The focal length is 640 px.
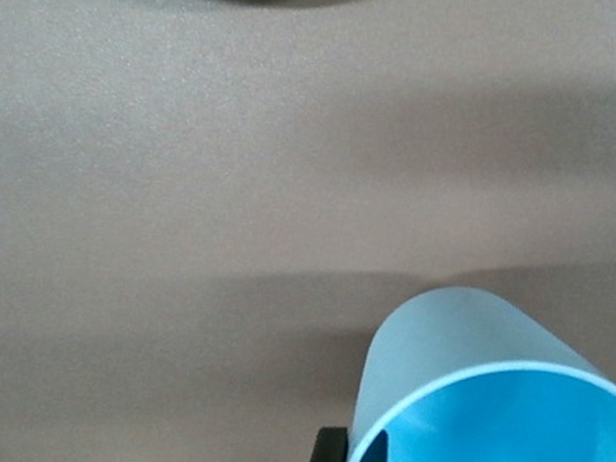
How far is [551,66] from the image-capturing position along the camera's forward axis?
20.7 cm

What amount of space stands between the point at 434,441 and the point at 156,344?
0.354ft

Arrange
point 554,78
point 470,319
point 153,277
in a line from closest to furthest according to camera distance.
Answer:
point 470,319 < point 554,78 < point 153,277

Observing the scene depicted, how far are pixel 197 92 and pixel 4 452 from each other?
160 mm

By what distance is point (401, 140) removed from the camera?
21.8cm

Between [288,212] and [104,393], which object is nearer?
[288,212]

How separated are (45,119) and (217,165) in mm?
60

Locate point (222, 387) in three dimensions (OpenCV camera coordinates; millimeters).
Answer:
(-32, 59, 244)

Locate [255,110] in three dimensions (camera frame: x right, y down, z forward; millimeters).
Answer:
(-17, -41, 222)

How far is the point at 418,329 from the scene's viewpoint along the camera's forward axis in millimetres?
178

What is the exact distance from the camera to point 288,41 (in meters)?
0.216

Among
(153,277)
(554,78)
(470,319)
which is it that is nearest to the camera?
(470,319)

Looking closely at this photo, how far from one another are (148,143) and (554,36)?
5.60 inches

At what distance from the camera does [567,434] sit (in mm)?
179

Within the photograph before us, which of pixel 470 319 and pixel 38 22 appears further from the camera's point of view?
pixel 38 22

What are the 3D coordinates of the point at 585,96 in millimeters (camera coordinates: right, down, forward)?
(94, -46, 207)

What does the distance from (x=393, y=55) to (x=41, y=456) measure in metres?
0.202

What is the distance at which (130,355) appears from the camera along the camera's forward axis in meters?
0.246

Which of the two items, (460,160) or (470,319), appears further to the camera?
(460,160)

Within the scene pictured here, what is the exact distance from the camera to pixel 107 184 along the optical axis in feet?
0.765

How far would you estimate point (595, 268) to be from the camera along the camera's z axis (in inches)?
8.60

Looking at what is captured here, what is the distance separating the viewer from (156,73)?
8.78 inches

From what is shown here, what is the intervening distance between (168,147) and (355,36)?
2.92 inches
